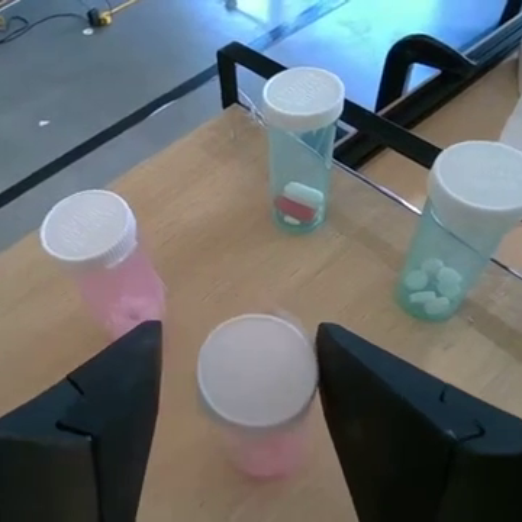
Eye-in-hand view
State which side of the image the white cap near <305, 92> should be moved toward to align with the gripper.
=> left
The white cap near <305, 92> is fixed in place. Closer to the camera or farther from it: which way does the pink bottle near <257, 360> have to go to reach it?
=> farther
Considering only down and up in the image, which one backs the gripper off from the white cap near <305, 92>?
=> down
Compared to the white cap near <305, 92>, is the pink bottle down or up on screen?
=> down
